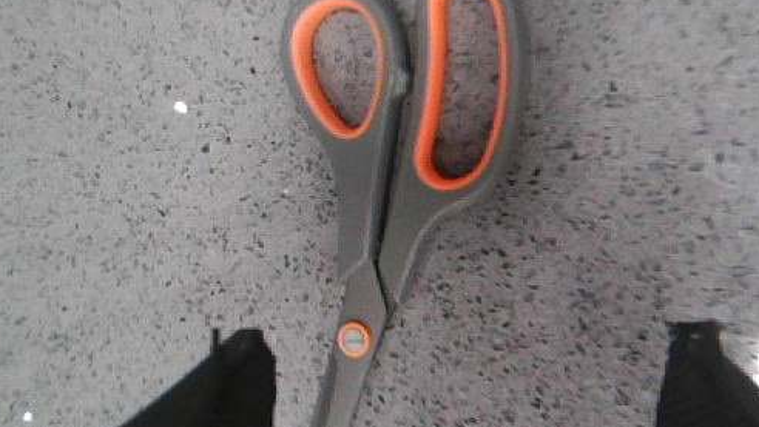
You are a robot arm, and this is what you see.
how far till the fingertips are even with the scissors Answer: Looks like 117 millimeters.
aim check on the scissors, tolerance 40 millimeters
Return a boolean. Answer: true
